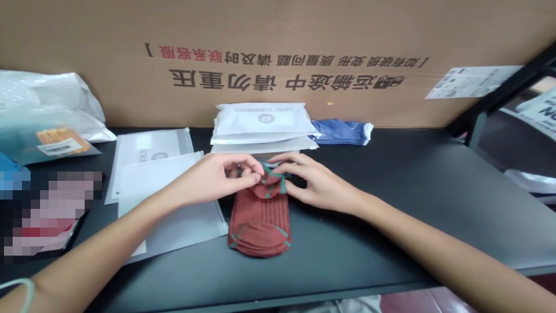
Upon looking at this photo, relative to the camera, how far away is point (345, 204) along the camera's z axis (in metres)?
0.31

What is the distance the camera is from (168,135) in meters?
0.44

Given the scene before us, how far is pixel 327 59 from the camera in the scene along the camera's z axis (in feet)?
1.15

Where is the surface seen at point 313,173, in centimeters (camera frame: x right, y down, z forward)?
(5.2, 3.2, 32.6)

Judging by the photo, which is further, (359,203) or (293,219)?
(293,219)

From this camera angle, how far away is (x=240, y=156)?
1.001 ft

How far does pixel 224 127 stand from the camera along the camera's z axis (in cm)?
36.8

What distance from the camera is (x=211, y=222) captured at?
0.32m

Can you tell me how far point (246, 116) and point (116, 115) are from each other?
0.29 meters

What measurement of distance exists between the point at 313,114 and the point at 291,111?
0.385ft

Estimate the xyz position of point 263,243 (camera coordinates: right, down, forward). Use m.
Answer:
(-0.019, 0.141, 0.283)

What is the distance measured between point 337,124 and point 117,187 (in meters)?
0.48

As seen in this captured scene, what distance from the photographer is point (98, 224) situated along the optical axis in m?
0.30

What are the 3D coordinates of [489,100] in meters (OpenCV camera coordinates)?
(0.512, -0.181, 0.524)

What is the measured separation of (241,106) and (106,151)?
0.948 feet

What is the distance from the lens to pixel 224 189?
0.882 feet

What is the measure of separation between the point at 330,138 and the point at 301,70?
21.0cm

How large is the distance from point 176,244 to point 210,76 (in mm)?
346

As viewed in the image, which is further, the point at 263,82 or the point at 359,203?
the point at 263,82

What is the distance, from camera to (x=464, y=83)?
472mm
